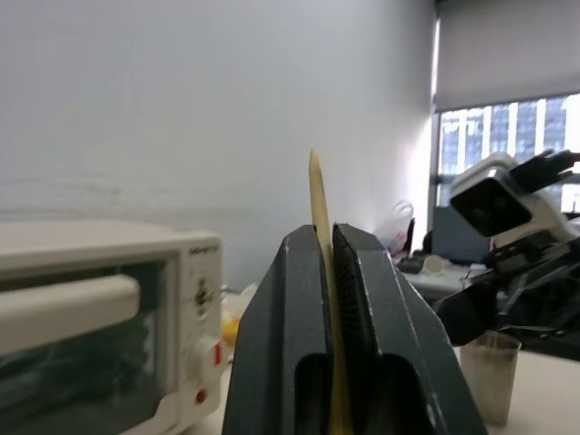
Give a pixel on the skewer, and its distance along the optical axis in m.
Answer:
[319, 198], 0.110 m

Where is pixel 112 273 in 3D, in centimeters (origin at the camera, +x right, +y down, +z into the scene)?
(-13.1, 4.1, 28.7)

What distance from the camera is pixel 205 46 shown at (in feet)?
2.897

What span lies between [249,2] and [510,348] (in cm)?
99.9

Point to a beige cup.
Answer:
(490, 374)

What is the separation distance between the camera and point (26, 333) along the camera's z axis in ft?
0.707

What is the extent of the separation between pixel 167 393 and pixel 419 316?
0.330m

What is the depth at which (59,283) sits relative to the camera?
253 mm

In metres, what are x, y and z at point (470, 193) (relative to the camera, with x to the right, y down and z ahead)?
(0.117, -0.015, 0.250)

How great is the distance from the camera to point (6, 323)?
0.206 metres

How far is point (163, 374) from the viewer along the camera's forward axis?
33.4 cm

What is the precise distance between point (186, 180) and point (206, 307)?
1.761 feet

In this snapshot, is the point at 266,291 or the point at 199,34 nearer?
the point at 266,291

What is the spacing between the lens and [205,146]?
894 millimetres

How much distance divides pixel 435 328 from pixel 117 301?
241mm

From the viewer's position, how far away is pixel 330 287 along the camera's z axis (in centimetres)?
8.2

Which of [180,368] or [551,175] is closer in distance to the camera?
[551,175]

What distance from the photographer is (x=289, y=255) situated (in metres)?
0.077

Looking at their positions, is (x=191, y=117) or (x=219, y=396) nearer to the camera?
(x=219, y=396)
